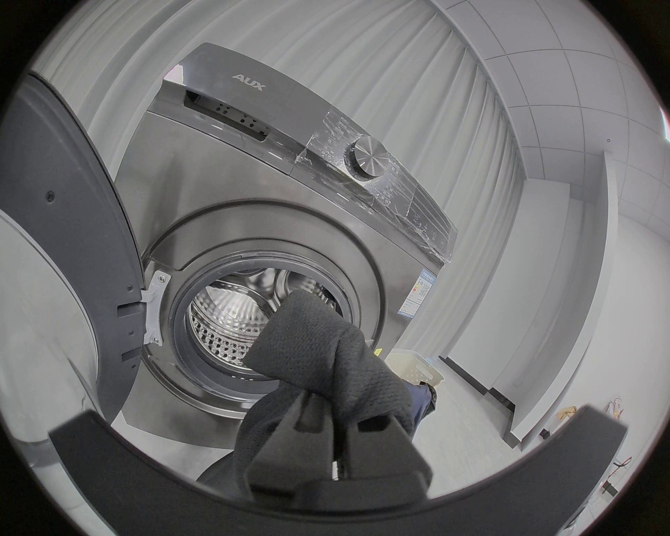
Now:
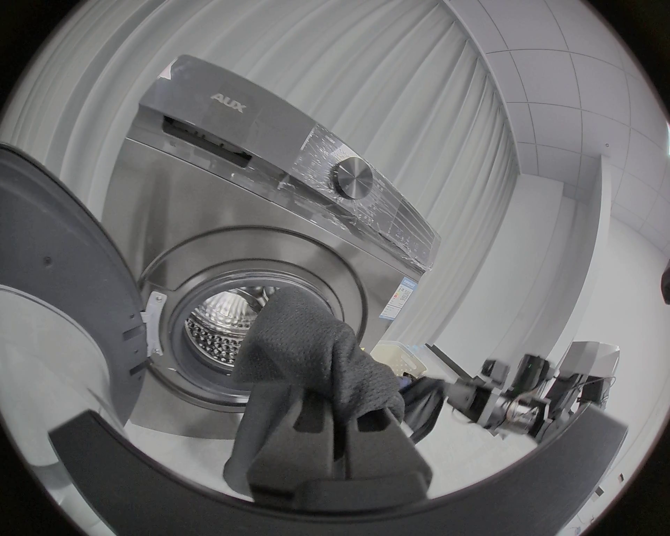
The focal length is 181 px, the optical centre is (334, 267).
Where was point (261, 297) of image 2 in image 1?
[271, 298]
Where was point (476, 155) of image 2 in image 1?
[483, 159]
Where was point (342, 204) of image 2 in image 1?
[359, 182]
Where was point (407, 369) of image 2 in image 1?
[424, 379]
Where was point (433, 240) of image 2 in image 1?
[450, 231]
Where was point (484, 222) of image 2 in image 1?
[494, 228]
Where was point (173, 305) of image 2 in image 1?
[177, 286]
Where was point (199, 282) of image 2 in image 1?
[207, 260]
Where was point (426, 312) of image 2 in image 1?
[439, 322]
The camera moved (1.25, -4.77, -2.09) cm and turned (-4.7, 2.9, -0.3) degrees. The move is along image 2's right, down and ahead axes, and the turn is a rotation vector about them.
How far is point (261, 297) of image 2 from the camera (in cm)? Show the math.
In image 1: (271, 298)
Lens distortion: small
Without the rotation = (271, 298) rotated by (4.7, -2.9, 0.3) degrees = (261, 283)
Shift in y = 283 - 297 = -14 px
Pixels from centre = 283 - 267 = 16 px
Depth = (focal length * move down - pixels from centre * move ahead) / shift = (181 * (-4.77) - 16 * (-2.09)) / (-14) = (-863.37 - (-33.44)) / (-14) = -829.93 / (-14) = 59.3 cm
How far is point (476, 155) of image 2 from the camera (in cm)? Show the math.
In image 1: (483, 159)
Lens distortion: too large to triangulate
Estimated depth ~ 111.6 cm
